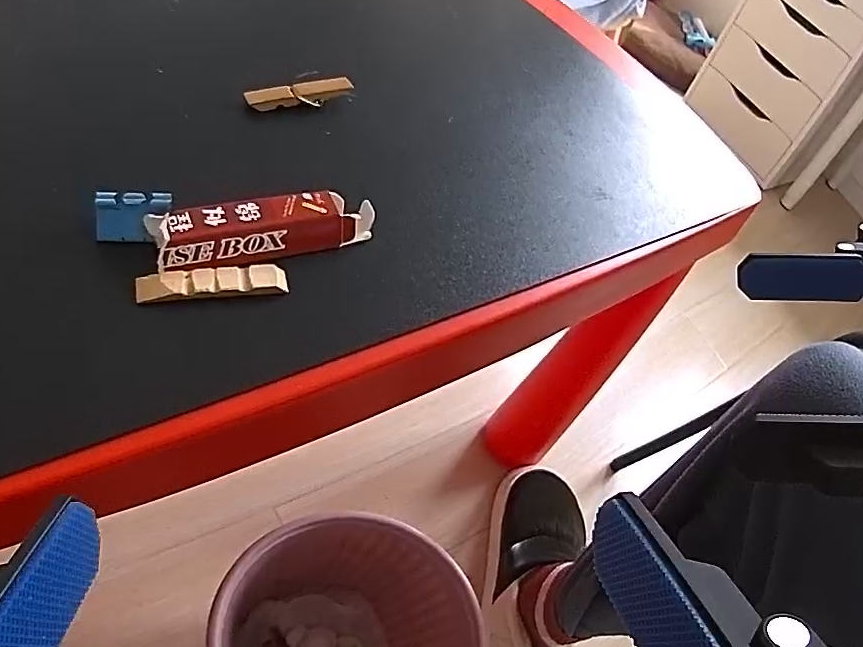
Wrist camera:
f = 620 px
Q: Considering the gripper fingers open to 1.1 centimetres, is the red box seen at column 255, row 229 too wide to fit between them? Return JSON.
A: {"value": true}
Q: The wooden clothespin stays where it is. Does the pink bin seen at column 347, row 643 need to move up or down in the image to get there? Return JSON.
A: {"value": "up"}
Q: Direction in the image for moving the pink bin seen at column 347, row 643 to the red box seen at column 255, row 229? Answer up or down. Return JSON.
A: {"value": "up"}
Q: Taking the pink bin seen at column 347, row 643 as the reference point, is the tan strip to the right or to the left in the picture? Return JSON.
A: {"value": "left"}
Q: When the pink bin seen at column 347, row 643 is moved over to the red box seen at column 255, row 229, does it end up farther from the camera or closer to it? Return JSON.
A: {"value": "closer"}
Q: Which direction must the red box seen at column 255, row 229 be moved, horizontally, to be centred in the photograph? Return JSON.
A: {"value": "right"}
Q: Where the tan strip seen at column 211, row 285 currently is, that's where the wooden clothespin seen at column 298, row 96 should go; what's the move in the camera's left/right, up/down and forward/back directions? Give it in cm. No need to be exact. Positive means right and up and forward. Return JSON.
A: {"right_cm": -3, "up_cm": -11, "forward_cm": -8}
